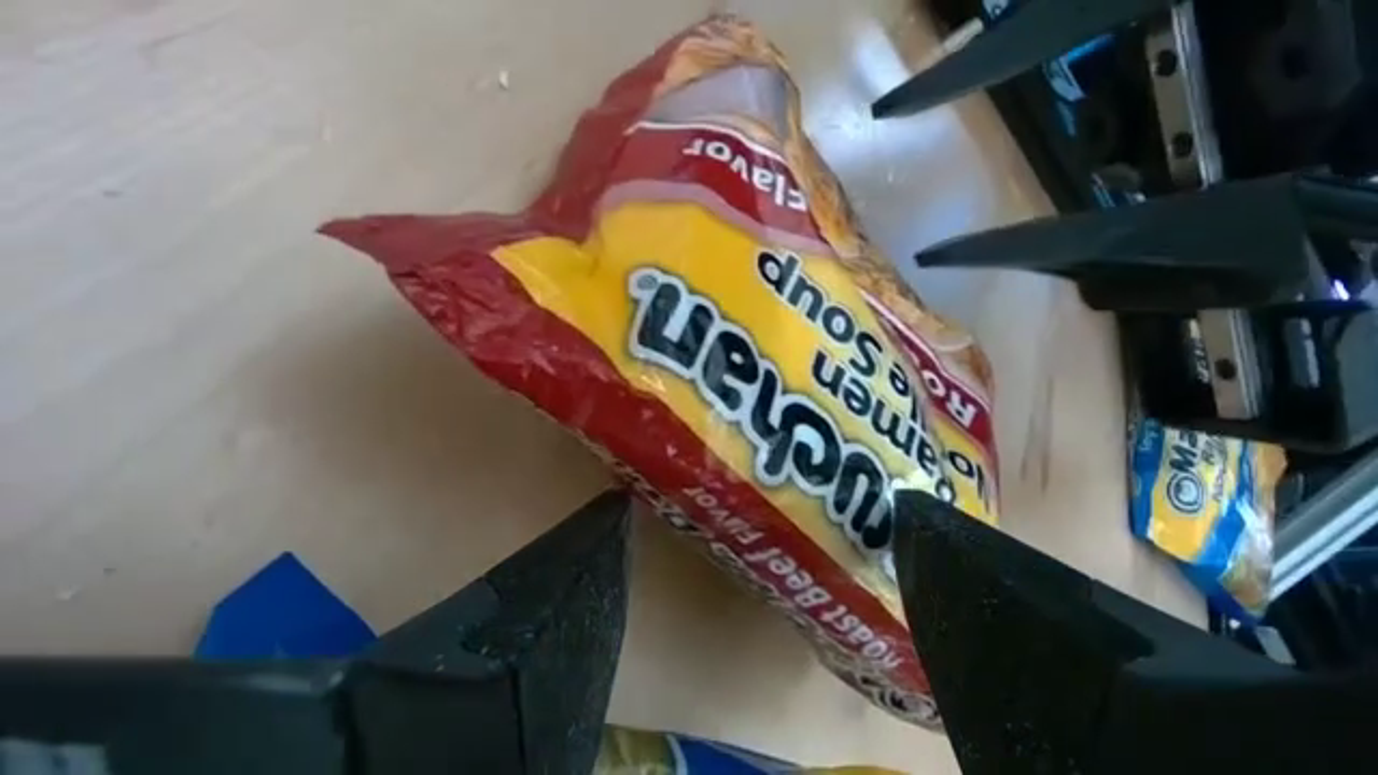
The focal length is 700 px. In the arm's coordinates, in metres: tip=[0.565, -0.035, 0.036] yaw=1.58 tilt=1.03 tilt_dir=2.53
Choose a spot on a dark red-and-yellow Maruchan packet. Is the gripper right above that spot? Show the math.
Dark red-and-yellow Maruchan packet: pixel (681, 302)
Going straight down, the gripper lands at: (759, 515)
Offset right in the picture: about -0.023 m
Offset up in the picture: about 0.027 m
Picture right, in the arm's axes = (cos(yaw), sin(yaw)) = (cos(1.58), sin(1.58)) = (-0.009, 1.000)
Picture up, in the arm's axes = (-sin(yaw), cos(yaw)) = (-1.000, -0.009)
Move = offset right * picture right + offset up * picture up = -0.023 * (-0.009, 1.000) + 0.027 * (-1.000, -0.009) = (-0.027, -0.023) m
New position = tip + move = (0.565, -0.035) + (-0.027, -0.023) = (0.538, -0.058) m
Distance to move = sqrt((-0.027)^2 + (-0.023)^2) = 0.035 m
Lined up (within 0.02 m)? 0.035 >= 0.02, so no
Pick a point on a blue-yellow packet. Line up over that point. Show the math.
Blue-yellow packet: pixel (1202, 476)
Going straight down, the gripper lands at: (759, 515)
Offset right in the picture: about 0.310 m
Offset up in the picture: about 0.071 m
Picture right, in the arm's axes = (cos(yaw), sin(yaw)) = (cos(1.58), sin(1.58)) = (-0.009, 1.000)
Picture up, in the arm's axes = (-sin(yaw), cos(yaw)) = (-1.000, -0.009)
Move = offset right * picture right + offset up * picture up = 0.310 * (-0.009, 1.000) + 0.071 * (-1.000, -0.009) = (-0.074, 0.309) m
New position = tip + move = (0.565, -0.035) + (-0.074, 0.309) = (0.491, 0.274) m
Distance to move = sqrt((-0.074)^2 + 0.309^2) = 0.318 m
Lined up to begin with (within 0.02 m)? 0.318 >= 0.02, so no
